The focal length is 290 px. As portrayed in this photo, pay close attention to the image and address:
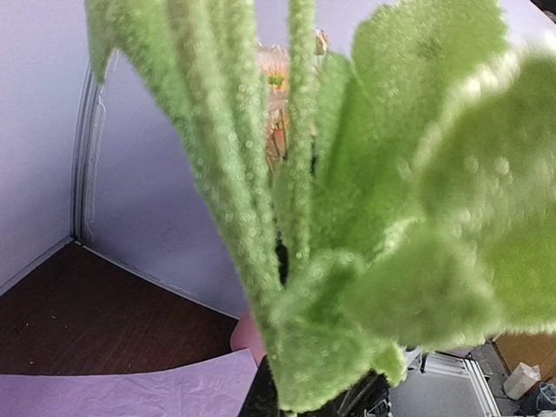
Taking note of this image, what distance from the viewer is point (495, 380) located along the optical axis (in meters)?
1.79

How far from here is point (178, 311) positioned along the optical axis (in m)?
0.59

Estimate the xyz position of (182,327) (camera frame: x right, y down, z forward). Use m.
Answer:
(-0.215, 0.228, 0.555)

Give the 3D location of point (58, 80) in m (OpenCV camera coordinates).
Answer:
(-0.448, -0.270, 0.415)

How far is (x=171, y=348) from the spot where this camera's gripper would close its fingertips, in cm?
50.4

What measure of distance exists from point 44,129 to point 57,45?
0.17m

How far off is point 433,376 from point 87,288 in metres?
0.90

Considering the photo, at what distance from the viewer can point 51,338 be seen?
38.4cm

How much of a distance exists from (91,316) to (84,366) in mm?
117

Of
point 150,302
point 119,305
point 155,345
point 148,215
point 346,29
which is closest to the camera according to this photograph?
point 346,29

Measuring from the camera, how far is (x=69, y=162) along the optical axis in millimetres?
556

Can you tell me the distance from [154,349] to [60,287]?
254 millimetres

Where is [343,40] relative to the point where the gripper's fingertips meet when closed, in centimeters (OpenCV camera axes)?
(10.5, -37.5, 36.8)

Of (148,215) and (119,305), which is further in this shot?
(148,215)

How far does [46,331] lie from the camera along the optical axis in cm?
38.9

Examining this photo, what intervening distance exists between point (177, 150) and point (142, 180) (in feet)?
0.38

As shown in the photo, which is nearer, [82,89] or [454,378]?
[82,89]

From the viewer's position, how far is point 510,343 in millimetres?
2027

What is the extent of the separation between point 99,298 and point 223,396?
1.078ft

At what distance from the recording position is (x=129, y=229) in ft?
2.17

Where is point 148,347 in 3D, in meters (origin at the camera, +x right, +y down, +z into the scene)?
(-0.259, 0.248, 0.477)

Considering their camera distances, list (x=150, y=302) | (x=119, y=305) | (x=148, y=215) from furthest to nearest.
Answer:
(x=148, y=215), (x=150, y=302), (x=119, y=305)

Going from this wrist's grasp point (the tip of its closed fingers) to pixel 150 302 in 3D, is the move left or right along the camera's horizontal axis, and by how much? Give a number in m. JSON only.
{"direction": "left", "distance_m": 0.294}

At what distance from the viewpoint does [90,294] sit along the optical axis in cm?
51.5

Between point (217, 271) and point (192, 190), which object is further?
point (217, 271)

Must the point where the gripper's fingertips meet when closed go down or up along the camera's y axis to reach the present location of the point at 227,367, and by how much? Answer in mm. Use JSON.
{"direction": "down", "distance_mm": 222}

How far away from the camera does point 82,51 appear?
0.44 m
